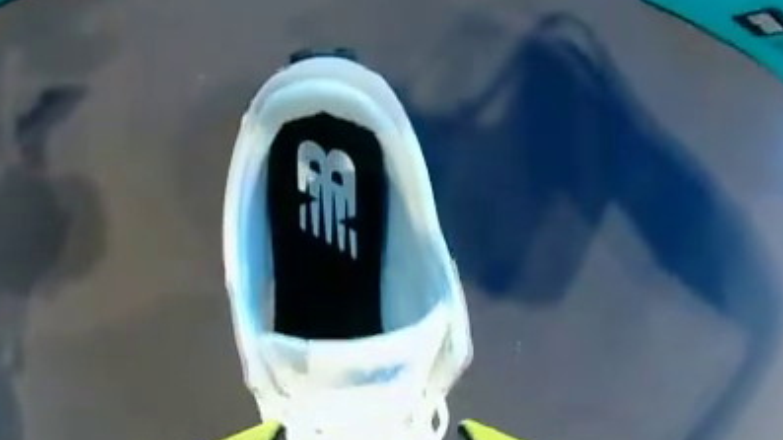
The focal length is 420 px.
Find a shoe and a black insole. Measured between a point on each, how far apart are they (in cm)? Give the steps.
Shoe: pixel (340, 271), depth ≈ 21.6 cm
Black insole: pixel (328, 170), depth ≈ 20.0 cm
Difference in the image plane ≈ 5.0 cm
Depth difference = 21.6 - 20.0 = 1.6 cm
Total distance = sqrt(difference in the image plane^2 + depth difference^2) = sqrt(5.0^2 + 1.6^2) = 5.2 cm
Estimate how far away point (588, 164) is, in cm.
26.1
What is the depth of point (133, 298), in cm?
24.3
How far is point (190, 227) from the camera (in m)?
0.239
